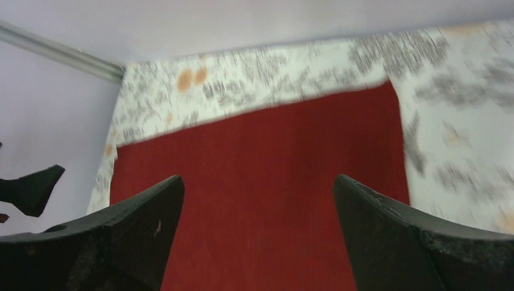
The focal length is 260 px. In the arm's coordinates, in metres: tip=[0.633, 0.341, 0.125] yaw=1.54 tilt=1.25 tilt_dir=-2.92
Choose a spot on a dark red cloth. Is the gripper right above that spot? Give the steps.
Dark red cloth: pixel (259, 160)
Going straight down, the gripper lands at: (334, 197)
Offset right in the image ≈ -0.078 m
Offset up in the image ≈ 0.046 m
Image right, in the arm's axes = (cos(yaw), sin(yaw)) = (cos(1.54), sin(1.54)) = (0.031, 1.000)
Image up, in the arm's axes = (-sin(yaw), cos(yaw)) = (-1.000, 0.031)
Move = offset right · image right + offset up · image up = -0.078 · (0.031, 1.000) + 0.046 · (-1.000, 0.031) = (-0.048, -0.077) m
New position = tip + move = (0.633, 0.341) + (-0.048, -0.077) = (0.585, 0.264) m
Distance to move = √((-0.048)² + (-0.077)²) = 0.091 m
Lined up (within 0.02 m)? 0.091 ≥ 0.02, so no
